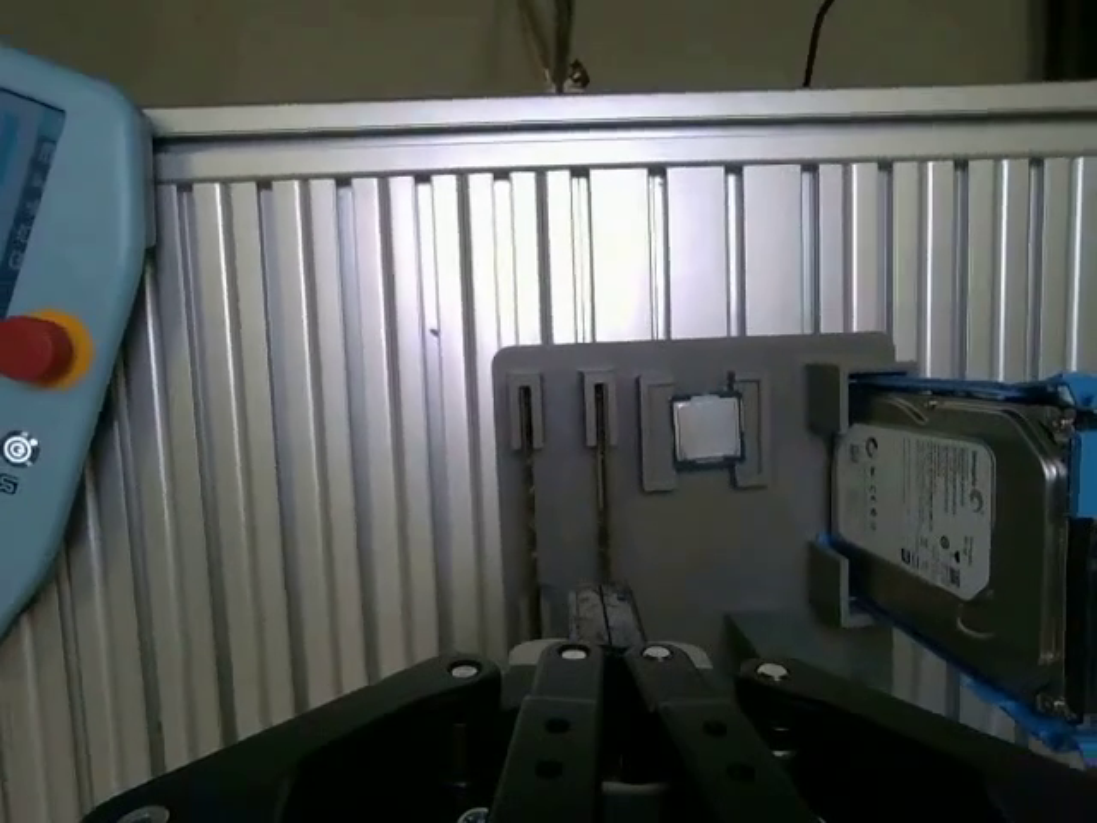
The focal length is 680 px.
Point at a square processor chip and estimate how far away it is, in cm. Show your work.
Pixel: (705, 427)
Opposite edges: (707, 395), (707, 463)
Apparent size = 463 - 395 = 68 px
Real size ≈ 3.4 cm
Depth = focal length · real size / apparent size = 680 · 3.4 / 68 = 34.0 cm
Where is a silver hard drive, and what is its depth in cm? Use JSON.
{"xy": [940, 515], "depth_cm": 25.8}
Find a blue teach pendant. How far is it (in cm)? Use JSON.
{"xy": [43, 343], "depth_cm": 29.3}
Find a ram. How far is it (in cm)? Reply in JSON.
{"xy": [600, 515], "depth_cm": 34.6}
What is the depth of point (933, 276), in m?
0.350
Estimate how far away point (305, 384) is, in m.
0.347
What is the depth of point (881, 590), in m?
0.303
